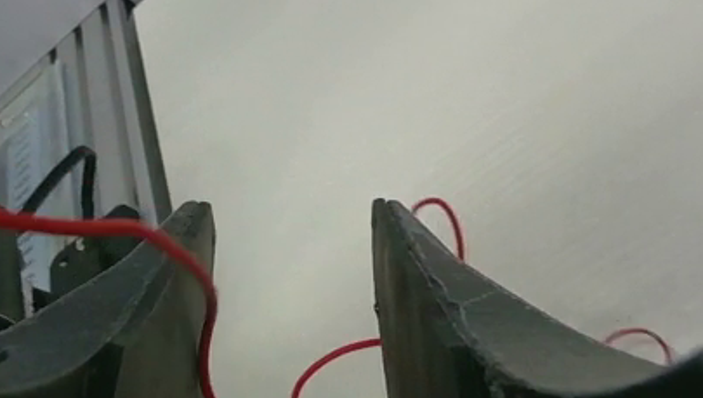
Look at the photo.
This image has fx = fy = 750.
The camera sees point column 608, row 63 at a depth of 0.306 metres.
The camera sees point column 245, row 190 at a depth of 0.396 metres.
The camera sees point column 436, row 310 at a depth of 0.092 metres.
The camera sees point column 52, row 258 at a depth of 0.454 metres.
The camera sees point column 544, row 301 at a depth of 0.284 metres.
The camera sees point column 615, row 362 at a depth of 0.074 metres.
